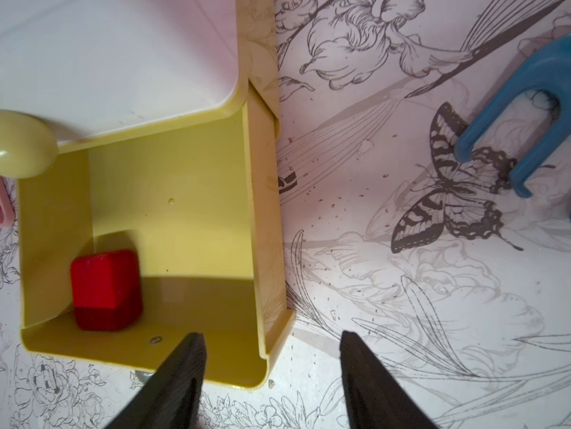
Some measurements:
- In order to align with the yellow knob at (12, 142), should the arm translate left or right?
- left
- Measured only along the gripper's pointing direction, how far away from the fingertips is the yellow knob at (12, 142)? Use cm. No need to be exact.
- 4 cm
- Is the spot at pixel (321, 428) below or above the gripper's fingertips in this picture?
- below
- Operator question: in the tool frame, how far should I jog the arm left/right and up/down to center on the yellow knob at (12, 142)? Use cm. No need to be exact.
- left: 11 cm, then up: 7 cm
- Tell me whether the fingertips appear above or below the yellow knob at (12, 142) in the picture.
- below
